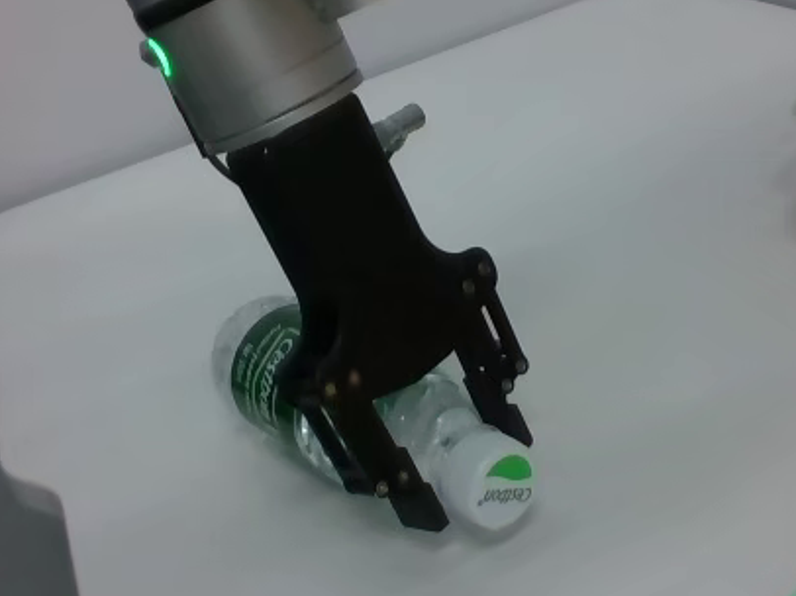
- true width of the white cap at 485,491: 3.5 cm
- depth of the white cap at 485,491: 41.7 cm
